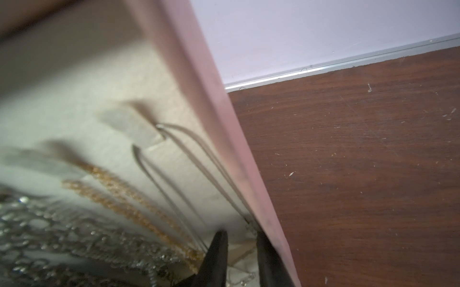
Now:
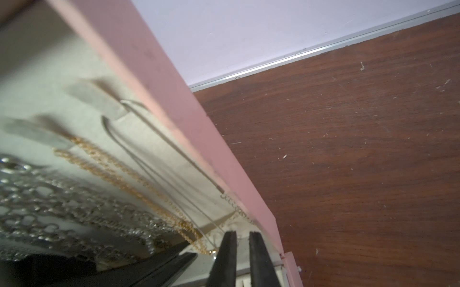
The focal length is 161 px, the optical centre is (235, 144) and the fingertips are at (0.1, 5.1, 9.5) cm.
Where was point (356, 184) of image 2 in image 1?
[366, 208]
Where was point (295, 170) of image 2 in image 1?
[302, 189]
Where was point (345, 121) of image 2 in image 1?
[353, 142]
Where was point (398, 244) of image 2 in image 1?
[411, 276]
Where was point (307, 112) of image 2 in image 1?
[314, 129]
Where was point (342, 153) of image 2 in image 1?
[350, 175]
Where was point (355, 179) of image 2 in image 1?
[365, 203]
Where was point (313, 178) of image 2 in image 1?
[321, 199]
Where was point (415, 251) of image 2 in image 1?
[429, 285]
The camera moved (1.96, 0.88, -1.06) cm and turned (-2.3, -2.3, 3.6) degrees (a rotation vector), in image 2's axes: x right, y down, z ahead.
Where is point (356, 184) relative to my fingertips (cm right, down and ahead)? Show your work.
Match in image 1: (366, 208)
Lens distortion: small
Corrected for the turn = (366, 208) rotated by (2.3, 2.3, -3.6) degrees = (379, 194)
Parallax in x = 379 - 356 = 23 px
Pixels from centre = 379 - 235 = 144 px
Depth = (focal length * move right - pixels from centre * move ahead) / parallax = (161 * 1.96 - 144 * (-1.06)) / 23 = (315.56 - (-152.64)) / 23 = 468.2 / 23 = 20.4 cm
Right of the camera ≈ 15.3 cm
Down from the camera ≈ 4.7 cm
From the fingertips = (right, down, depth) - fingertips = (15.3, 4.7, 20.4) - (0.1, 5.1, 9.5) = (15.2, -0.4, 10.9) cm
Is that point where the fingertips would close? no
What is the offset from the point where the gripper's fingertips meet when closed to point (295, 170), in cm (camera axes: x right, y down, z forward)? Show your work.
Match in image 1: (302, 189)
Lens distortion: small
Corrected for the turn = (302, 189) rotated by (2.3, 2.3, -3.6) degrees = (312, 178)
Parallax in x = 312 - 295 = 17 px
Pixels from centre = 312 - 235 = 77 px
Depth = (focal length * move right - pixels from centre * move ahead) / parallax = (161 * 1.96 - 77 * (-1.06)) / 17 = (315.56 - (-81.62)) / 17 = 397.18 / 17 = 23.4 cm
Right of the camera ≈ 8.6 cm
Down from the camera ≈ 3.5 cm
From the fingertips = (right, down, depth) - fingertips = (8.6, 3.5, 23.4) - (0.1, 5.1, 9.5) = (8.5, -1.6, 13.9) cm
Is that point where the fingertips would close? no
